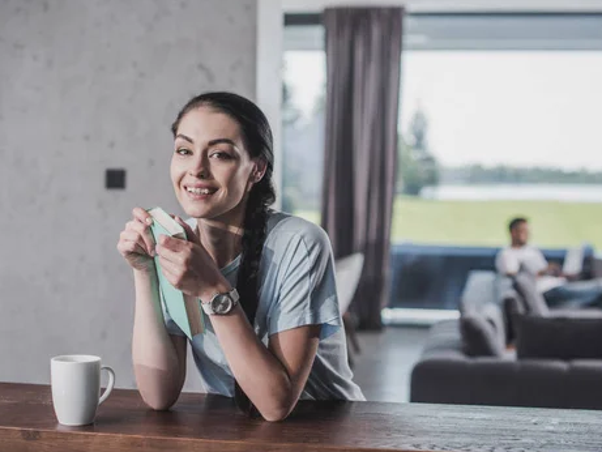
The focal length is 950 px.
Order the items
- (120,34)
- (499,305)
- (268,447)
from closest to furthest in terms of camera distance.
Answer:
(268,447), (120,34), (499,305)

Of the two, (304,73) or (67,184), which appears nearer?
(67,184)

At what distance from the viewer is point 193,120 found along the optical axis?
6.16 feet

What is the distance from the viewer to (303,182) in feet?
30.1

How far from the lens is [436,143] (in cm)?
915

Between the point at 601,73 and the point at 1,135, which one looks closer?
the point at 1,135

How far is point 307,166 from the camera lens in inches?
360

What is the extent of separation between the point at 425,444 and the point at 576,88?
786 cm

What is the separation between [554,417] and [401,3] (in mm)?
6752

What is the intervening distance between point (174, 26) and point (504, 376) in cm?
210

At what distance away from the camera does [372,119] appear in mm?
8378

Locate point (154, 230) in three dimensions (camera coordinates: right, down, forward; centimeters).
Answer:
(-27, 1, 175)

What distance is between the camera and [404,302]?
8.98 m

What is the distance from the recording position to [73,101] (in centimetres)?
432

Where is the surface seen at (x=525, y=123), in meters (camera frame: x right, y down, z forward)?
(2.15, -0.98, 9.04)

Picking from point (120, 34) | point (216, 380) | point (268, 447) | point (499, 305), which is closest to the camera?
point (268, 447)

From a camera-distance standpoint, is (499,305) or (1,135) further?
(499,305)

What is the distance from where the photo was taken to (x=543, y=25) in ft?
28.2

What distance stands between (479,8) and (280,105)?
14.6 ft

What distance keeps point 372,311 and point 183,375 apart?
6712 millimetres

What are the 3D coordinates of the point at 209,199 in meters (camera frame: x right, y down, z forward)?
(-0.18, -0.05, 1.83)

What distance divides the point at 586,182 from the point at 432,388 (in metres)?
5.59

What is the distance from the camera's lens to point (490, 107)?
29.7 feet
